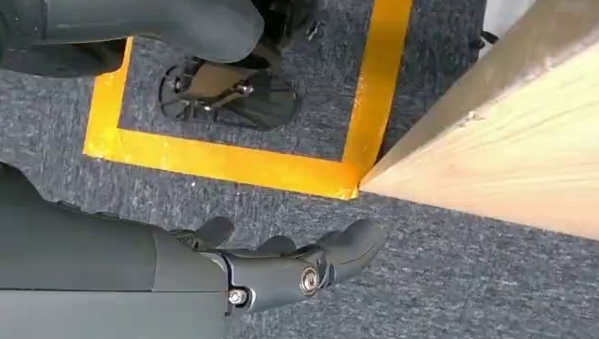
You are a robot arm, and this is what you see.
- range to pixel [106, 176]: 63 cm
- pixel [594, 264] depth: 59 cm
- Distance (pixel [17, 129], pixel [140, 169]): 23 cm
